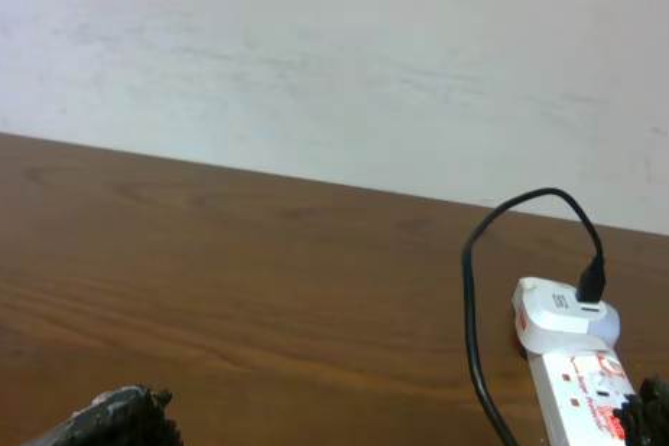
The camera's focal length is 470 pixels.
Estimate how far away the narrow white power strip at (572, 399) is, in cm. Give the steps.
Physical span ≈ 6.4 cm
Endpoints: (541, 406), (631, 387)
Span in the image = √((631 - 541)² + (406 - 387)²) = 92 px
Depth = focal length · physical span / span in the image = 470 · 6.4 / 92 = 32.7 cm
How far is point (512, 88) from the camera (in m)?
0.55
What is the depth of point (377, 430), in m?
0.30
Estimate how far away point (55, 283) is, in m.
0.38
